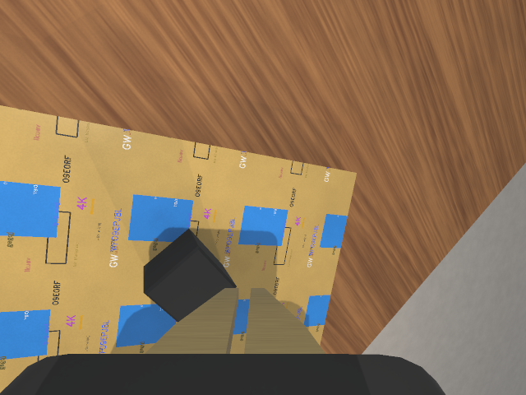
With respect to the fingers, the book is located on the left.
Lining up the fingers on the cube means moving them 3.2 cm left and 0.0 cm up.
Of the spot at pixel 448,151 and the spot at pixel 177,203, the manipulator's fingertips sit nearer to the spot at pixel 177,203.
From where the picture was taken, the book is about 15.7 cm away.
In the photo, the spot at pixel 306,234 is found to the right of the gripper.
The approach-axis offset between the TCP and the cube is 1.3 cm.
